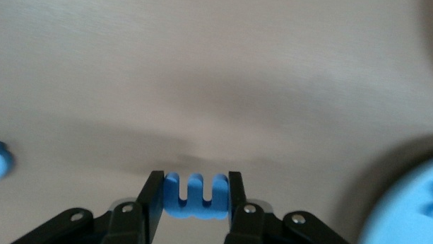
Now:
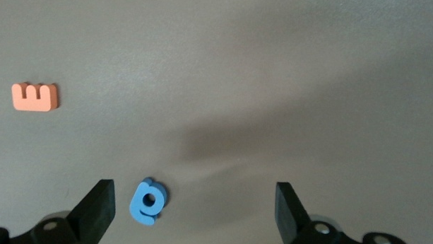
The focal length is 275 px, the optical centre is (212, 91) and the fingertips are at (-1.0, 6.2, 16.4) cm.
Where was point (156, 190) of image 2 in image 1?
[0, 159]
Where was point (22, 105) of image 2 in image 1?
out of view
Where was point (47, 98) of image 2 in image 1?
out of view
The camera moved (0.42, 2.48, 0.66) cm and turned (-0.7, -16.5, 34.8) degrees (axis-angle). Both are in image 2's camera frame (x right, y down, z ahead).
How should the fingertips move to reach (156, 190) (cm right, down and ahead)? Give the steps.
In image 1: (0, 159)
Lens distortion: small
Without the rotation = (0, 159) rotated by (0.7, 16.5, -34.8) degrees = (164, 220)
Shift in y = 220 − 190 = 30 px
Pixels from centre = 220 − 91 = 129 px
Depth = (focal length × move down − pixels from centre × move ahead) ÷ shift = (275 × 2.48 − 129 × 0.66) ÷ 30 = (682 − 85.14) ÷ 30 = 596.86 ÷ 30 = 19.9 cm
Right of the camera = (x − centre x) × depth ÷ focal length = (156 − 212) × 19.9 ÷ 275 = -4.1 cm
Down from the camera = (y − centre y) × depth ÷ focal length = (190 − 91) × 19.9 ÷ 275 = 7.2 cm
From the fingertips = (right, down, depth) − fingertips = (-4.1, 7.2, 19.9) − (-1.0, 6.2, 16.4) = (-3.1, 1.0, 3.5) cm
Between the fingers? no
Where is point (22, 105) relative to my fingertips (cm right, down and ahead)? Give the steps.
In image 1: out of view, so can't triangulate
Depth by eye ≈ 20.6 cm
Right of the camera ≈ -14.4 cm
Down from the camera ≈ 1.1 cm
From the fingertips = (right, down, depth) − fingertips = (-14.4, 1.1, 20.6) − (-1.0, 6.2, 16.4) = (-13.4, -5.1, 4.2) cm
Between the fingers? no
